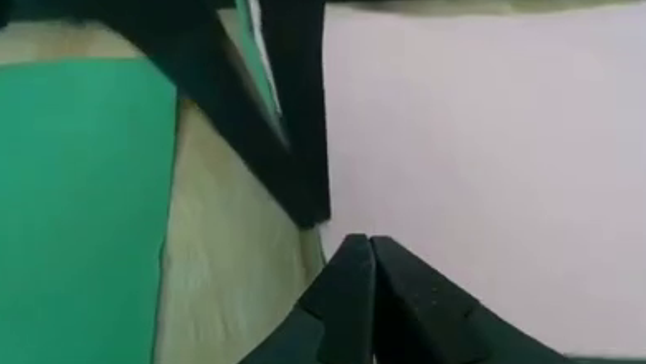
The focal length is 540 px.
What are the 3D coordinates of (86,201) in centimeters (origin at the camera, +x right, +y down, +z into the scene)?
(-10.0, 0.8, 22.8)

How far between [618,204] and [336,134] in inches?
5.11

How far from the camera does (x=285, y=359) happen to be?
61 millimetres

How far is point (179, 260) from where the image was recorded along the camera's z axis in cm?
20.8

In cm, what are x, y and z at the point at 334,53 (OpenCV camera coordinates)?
(0.6, -7.4, 31.0)

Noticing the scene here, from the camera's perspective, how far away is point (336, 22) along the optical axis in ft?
1.09

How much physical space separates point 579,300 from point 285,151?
0.14 m

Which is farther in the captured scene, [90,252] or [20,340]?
[90,252]

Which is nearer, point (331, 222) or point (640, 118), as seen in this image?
point (331, 222)

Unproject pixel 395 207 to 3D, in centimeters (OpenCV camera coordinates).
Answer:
(3.1, 1.1, 23.0)

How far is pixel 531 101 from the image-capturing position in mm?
282

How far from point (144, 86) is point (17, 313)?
0.14m

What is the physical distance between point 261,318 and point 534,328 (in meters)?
0.10

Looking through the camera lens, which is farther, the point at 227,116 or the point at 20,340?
the point at 20,340

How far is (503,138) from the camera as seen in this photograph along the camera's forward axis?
0.26 metres

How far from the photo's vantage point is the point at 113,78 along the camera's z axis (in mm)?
288

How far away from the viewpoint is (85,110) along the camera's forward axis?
0.27 meters

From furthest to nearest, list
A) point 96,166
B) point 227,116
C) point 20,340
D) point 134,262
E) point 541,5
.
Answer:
point 541,5, point 96,166, point 134,262, point 20,340, point 227,116

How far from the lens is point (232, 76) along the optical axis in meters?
0.12

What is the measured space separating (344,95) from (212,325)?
0.14 meters

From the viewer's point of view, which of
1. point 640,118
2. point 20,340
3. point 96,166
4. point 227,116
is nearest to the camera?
point 227,116

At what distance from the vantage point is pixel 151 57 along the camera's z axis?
0.386 feet
